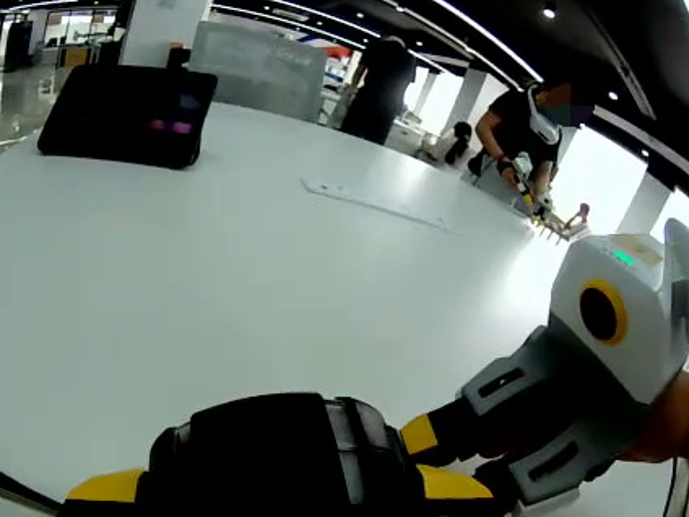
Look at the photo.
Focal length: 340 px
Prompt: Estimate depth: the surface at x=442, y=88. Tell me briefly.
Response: Estimated at 5726 mm.

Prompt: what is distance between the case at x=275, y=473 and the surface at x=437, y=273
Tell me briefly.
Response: Straight line: 389 mm.

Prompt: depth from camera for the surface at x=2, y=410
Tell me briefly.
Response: I'd estimate 95 mm.

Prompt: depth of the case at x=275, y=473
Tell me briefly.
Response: Its depth is about 66 mm.

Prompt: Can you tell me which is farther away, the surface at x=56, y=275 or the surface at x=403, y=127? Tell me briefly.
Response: The surface at x=403, y=127 is further.

